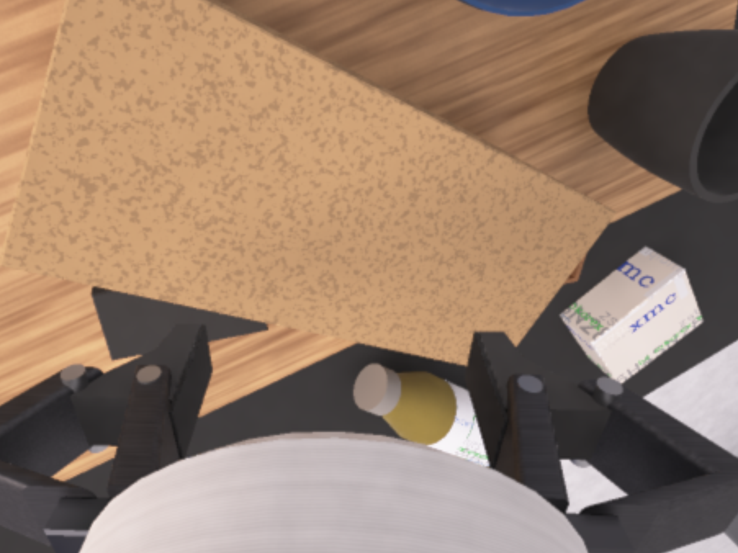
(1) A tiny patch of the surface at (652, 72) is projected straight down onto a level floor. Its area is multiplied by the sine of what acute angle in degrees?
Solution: 7
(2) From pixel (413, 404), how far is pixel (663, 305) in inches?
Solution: 7.7
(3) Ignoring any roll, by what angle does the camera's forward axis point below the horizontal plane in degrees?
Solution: 50
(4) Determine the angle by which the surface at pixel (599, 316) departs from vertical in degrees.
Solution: 0
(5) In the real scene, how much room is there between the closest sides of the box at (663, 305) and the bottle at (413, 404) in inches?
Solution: 3.0
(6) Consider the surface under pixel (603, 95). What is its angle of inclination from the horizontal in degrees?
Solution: 78
